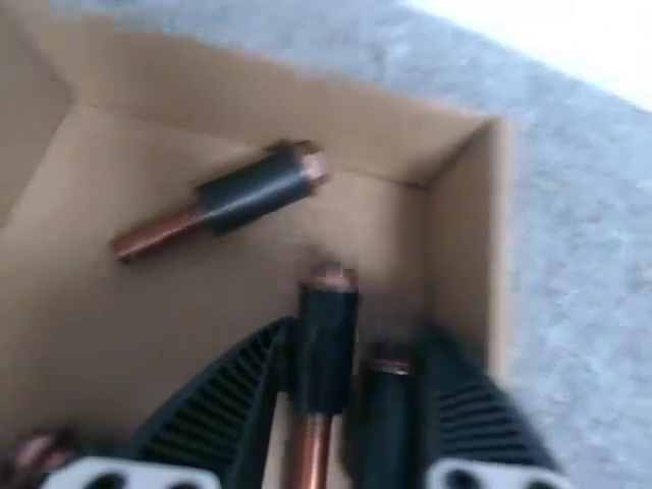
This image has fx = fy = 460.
Work out how far the spot at (x=553, y=389) is from the camera's viewpoint. [cm]
It's 15.7 cm away.
The spot at (x=95, y=36) closer than 10 cm to the lens? Return a boolean.
False
What's the length of the vector from the spot at (x=95, y=36) to the spot at (x=442, y=415) in cm?
Around 12.9 cm, point to point.
Judging by depth only, is the spot at (x=517, y=86) nearer to the viewer than the spot at (x=64, y=91)? Return a boolean.
False
